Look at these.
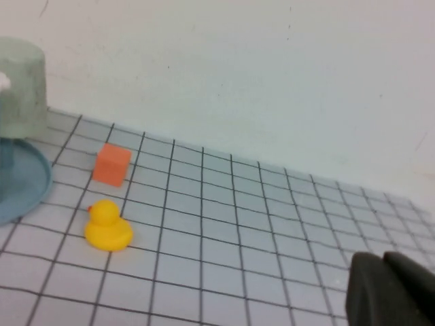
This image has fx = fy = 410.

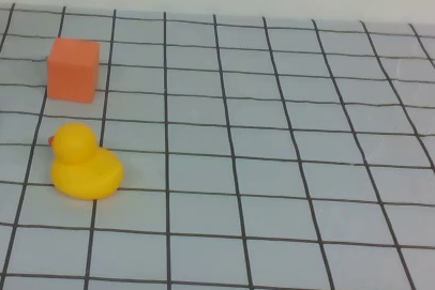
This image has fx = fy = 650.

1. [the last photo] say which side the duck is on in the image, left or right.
Left.
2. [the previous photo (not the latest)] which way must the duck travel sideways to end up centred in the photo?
Right.
